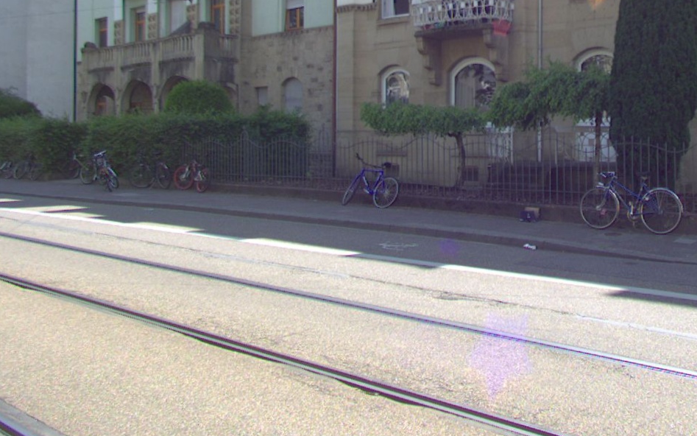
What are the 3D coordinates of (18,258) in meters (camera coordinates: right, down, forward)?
(-4.01, 0.44, 9.99)

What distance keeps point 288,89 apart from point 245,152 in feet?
22.6

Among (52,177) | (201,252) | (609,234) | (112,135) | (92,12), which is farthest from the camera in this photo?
(92,12)

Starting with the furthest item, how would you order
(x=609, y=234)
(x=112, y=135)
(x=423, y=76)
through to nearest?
(x=112, y=135)
(x=423, y=76)
(x=609, y=234)

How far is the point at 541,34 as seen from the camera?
63.3 feet

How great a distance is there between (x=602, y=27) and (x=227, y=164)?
452 inches

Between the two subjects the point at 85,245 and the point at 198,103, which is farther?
the point at 198,103

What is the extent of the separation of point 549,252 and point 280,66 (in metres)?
19.1

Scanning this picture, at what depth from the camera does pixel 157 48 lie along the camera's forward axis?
2988 centimetres

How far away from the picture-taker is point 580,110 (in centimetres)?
1288

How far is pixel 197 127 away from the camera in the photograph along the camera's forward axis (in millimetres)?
21732

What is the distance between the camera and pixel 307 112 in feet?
87.4

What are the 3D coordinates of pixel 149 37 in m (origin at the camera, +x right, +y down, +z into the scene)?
(-8.64, -7.74, 33.31)

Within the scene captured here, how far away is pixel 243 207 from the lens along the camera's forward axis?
1673 centimetres

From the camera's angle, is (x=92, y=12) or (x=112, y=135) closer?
(x=112, y=135)

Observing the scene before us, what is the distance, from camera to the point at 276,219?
14.7 meters

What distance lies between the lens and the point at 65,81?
4536cm

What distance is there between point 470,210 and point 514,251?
3503 mm

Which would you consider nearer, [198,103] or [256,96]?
[198,103]

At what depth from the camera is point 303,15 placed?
28826mm

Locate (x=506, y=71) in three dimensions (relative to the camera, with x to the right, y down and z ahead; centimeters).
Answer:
(432, -391, 1966)

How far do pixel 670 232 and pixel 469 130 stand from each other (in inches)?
267

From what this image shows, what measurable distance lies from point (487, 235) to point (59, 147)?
819 inches
